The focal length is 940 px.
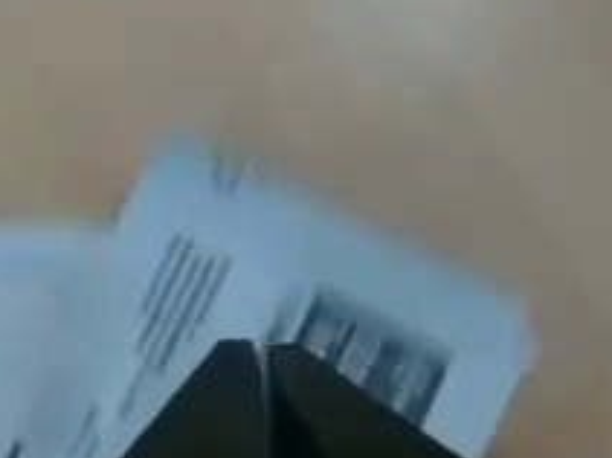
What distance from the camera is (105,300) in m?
0.108

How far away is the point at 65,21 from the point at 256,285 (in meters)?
0.039

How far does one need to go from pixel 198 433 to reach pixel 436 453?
0.064ft

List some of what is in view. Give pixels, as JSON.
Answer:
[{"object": "white paper packets", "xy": [323, 346]}]

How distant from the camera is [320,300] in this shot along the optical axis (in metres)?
0.111

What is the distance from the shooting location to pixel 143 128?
0.361ft

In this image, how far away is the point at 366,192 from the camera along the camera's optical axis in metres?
0.113

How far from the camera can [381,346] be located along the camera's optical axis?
0.367ft

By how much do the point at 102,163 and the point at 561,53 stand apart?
0.055 m

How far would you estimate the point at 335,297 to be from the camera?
0.112 metres

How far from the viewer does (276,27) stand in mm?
112

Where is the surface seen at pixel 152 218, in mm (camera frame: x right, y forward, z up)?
(-18, 109, 1)

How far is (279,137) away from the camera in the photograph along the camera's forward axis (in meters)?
0.112

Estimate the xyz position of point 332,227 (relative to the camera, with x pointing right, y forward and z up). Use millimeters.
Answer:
(3, 112, 0)

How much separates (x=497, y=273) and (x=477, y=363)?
0.035 ft
